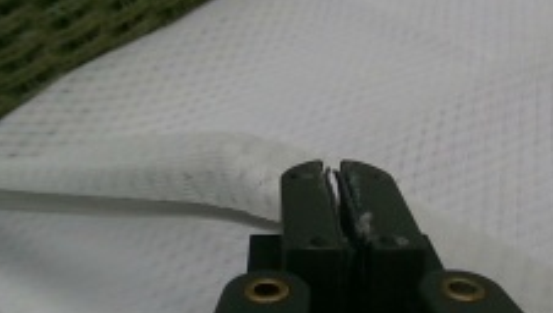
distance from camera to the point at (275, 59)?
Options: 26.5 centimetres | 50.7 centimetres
26.5 centimetres
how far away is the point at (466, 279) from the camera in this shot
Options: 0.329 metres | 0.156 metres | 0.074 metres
0.074 metres
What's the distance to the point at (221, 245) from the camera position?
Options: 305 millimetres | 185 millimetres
185 millimetres
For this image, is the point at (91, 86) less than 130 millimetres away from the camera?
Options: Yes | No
No
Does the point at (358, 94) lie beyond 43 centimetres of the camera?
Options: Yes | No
No
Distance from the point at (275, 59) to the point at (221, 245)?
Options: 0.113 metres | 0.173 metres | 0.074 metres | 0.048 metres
0.113 metres
